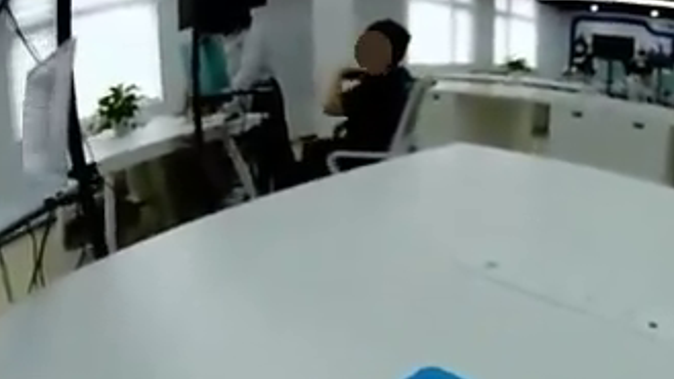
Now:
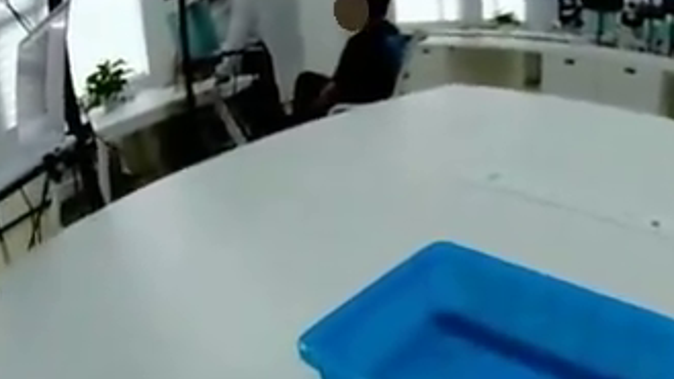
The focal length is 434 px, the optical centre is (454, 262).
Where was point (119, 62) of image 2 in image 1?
[132, 87]
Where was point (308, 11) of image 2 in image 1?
[321, 49]
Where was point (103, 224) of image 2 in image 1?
[103, 282]
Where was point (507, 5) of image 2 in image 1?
[518, 50]
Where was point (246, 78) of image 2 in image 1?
[256, 116]
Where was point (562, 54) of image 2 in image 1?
[570, 105]
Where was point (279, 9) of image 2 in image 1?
[294, 43]
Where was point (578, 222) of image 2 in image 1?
[575, 322]
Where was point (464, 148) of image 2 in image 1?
[465, 226]
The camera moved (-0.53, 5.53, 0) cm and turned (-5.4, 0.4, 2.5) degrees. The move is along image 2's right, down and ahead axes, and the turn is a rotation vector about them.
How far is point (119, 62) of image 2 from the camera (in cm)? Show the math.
Same point in image 1: (132, 87)
Lens distortion: too large to triangulate
Depth by eye ~ 209.7 cm
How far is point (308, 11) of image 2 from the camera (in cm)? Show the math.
Same point in image 1: (321, 49)
Lens distortion: too large to triangulate
Depth by eye ~ 325.3 cm
